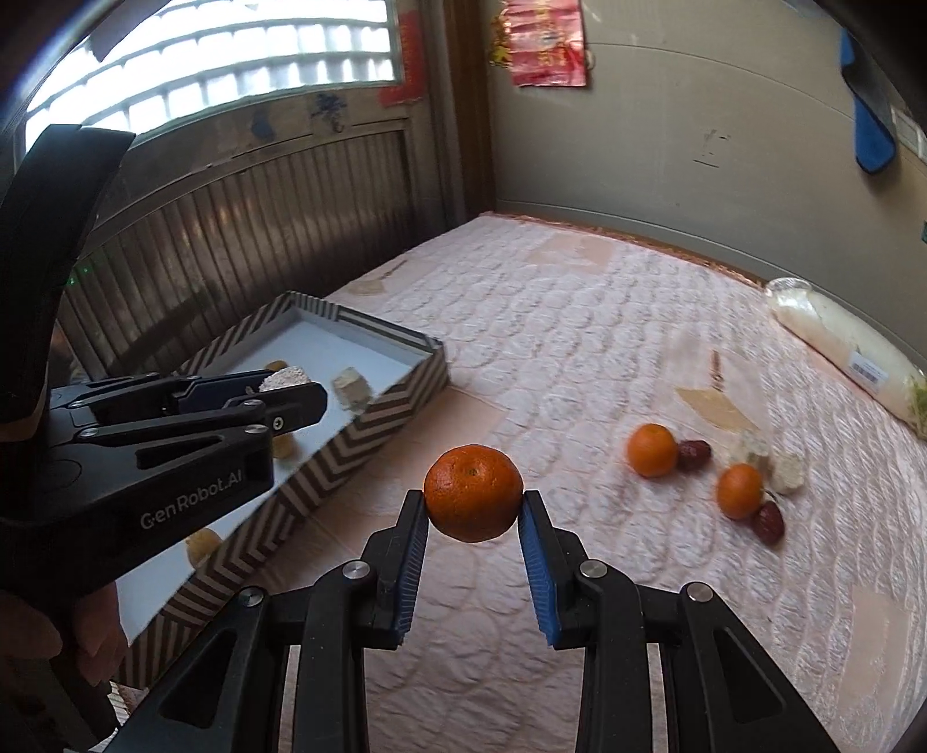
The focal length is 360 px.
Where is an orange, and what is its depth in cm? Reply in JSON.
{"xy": [474, 490], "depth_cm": 10.8}
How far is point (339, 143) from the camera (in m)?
0.42
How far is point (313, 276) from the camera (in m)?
0.50
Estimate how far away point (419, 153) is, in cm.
55.1
